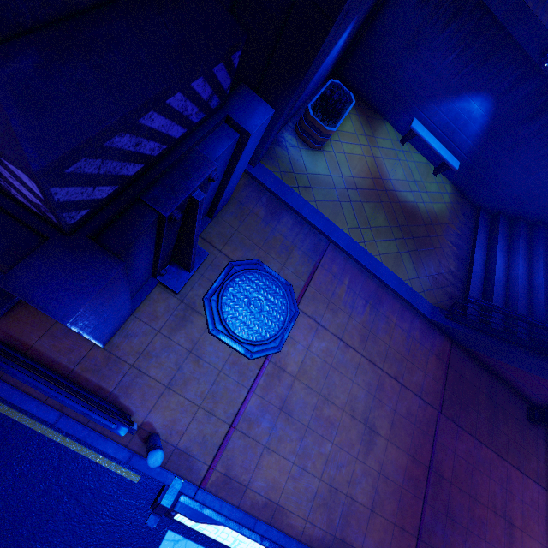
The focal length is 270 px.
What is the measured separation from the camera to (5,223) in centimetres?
252

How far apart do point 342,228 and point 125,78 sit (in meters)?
6.49

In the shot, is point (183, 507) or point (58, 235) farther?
point (183, 507)

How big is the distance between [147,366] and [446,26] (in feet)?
38.9

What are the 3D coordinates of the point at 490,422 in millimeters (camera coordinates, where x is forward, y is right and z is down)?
(8047, 6349, 4363)

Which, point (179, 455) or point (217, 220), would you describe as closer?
point (179, 455)

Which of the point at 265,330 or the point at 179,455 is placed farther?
the point at 265,330

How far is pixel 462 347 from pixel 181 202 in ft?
30.5

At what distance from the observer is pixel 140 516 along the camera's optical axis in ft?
14.3

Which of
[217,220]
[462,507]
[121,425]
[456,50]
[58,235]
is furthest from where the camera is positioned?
[456,50]

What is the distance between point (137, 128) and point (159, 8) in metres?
0.93

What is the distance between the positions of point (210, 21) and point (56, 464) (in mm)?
6118

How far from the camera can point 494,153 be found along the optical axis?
32.1ft

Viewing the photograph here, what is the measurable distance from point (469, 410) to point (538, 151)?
8742 mm

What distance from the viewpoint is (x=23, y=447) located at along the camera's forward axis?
4.05 meters

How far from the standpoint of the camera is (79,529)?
4.03 metres

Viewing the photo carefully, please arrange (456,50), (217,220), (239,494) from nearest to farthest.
(239,494)
(217,220)
(456,50)

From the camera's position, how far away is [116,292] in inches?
121

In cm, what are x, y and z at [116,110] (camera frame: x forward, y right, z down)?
(208, -119, -124)

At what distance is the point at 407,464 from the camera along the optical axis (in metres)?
6.45

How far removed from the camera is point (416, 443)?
22.1 ft

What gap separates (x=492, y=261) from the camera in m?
9.95

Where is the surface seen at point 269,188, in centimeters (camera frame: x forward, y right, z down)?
(712, -12, -222)
